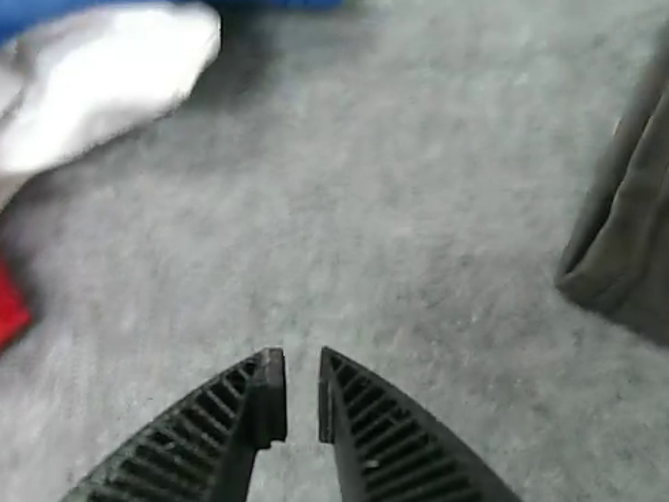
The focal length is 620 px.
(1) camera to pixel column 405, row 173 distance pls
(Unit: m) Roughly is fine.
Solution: 0.21 metres, roughly.
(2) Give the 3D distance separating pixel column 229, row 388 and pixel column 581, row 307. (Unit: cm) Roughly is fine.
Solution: About 13 centimetres.
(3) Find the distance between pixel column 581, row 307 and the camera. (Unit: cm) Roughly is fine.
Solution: Roughly 20 centimetres.
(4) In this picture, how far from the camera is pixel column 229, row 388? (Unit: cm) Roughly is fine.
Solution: 12 centimetres, roughly.
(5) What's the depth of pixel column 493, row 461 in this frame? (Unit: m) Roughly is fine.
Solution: I'd estimate 0.19 metres.
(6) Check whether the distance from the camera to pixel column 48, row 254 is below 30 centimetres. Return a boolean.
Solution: True
